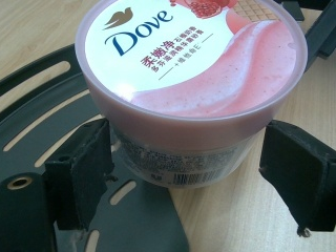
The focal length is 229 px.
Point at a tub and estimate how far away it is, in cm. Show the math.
Pixel: (190, 63)
Edge pixels: (90, 94), (288, 94)
Size in the image = 288 - 90 = 198 px
Actual size: about 6.5 cm
Distance from the camera = focal length * actual size / size in the image = 229 * 6.5 / 198 = 7.5 cm
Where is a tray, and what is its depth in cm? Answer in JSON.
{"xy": [22, 115], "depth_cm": 23.3}
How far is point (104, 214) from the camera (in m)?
0.174
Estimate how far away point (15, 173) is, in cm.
19.9
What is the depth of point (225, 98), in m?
0.070
